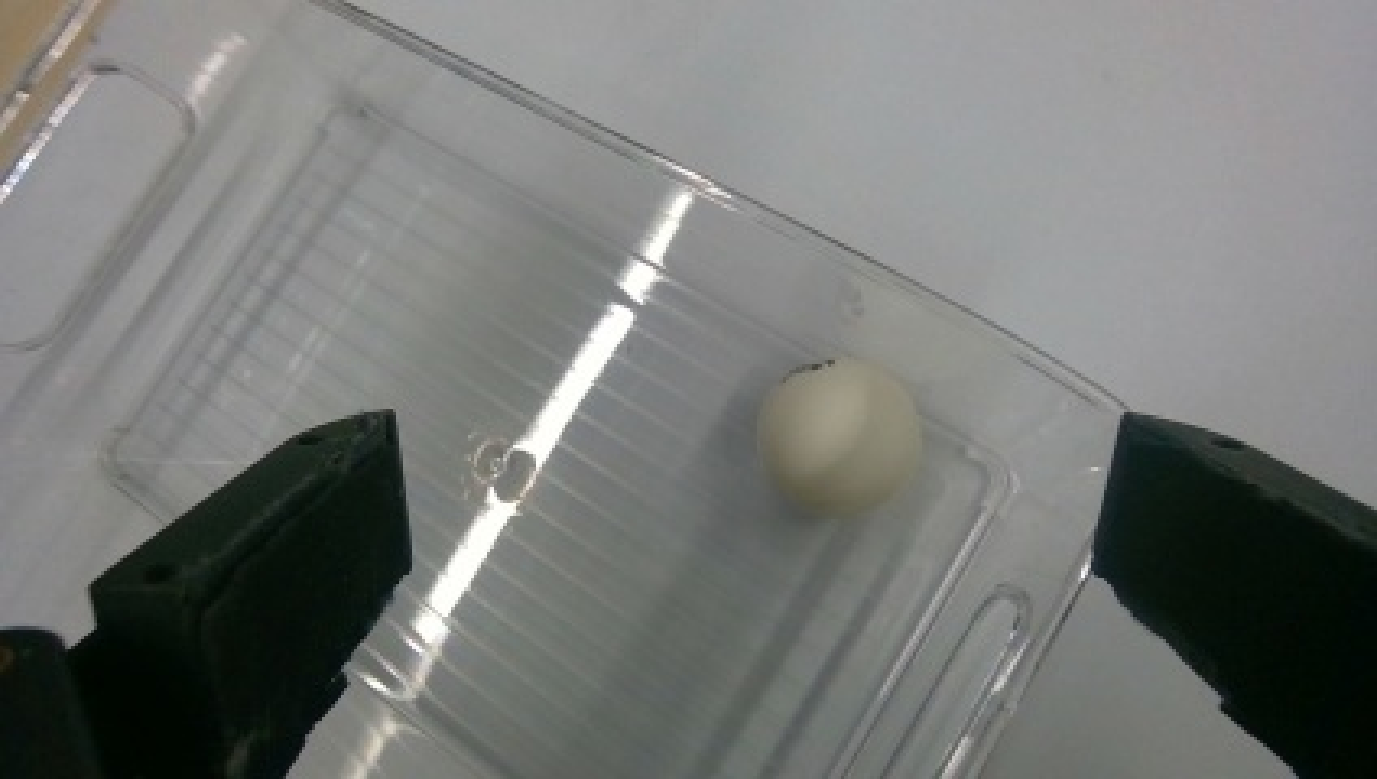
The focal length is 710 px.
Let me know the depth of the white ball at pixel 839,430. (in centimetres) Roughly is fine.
16cm

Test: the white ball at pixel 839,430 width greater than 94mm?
No

